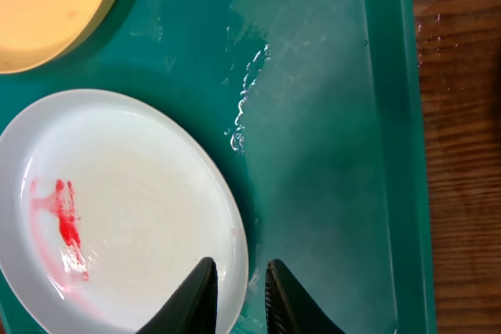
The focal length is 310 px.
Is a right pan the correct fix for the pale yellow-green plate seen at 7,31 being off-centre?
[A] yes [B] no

[B] no

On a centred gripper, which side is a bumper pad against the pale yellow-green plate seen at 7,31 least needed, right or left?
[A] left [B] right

[B] right

